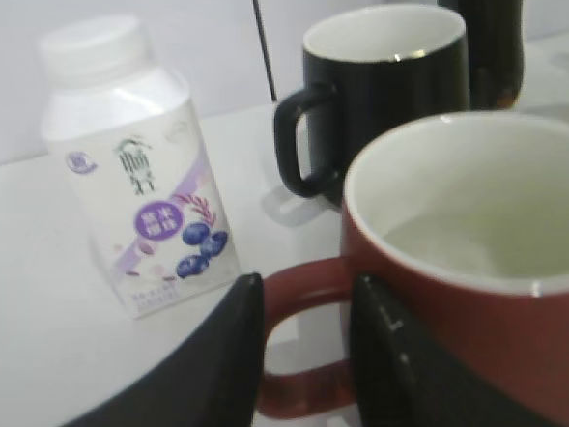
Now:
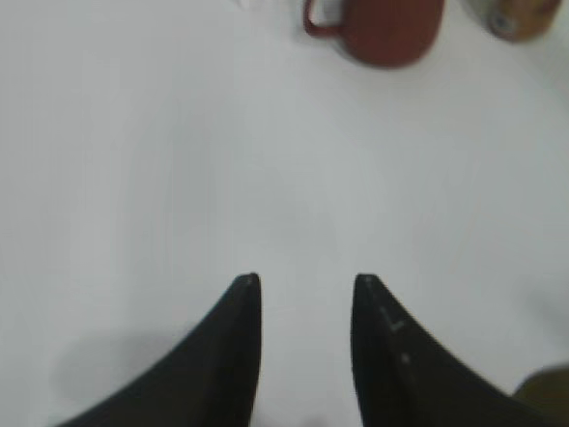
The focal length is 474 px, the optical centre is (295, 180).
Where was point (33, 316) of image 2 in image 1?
out of view
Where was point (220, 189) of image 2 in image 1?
out of view
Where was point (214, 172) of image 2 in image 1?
out of view
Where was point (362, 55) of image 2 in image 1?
out of view
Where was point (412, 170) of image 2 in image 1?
out of view
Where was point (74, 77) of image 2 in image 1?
out of view
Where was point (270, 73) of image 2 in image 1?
out of view
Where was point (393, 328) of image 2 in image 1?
on the gripper
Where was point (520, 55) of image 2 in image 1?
out of view
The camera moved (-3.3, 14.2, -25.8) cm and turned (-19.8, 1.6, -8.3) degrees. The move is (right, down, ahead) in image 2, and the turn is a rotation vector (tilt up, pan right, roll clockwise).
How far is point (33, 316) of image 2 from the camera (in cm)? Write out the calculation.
Same point in image 1: out of view, so can't triangulate
Depth ≈ 29.5 cm
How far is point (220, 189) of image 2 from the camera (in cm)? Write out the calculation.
Same point in image 1: out of view, so can't triangulate
Depth ≈ 34.8 cm
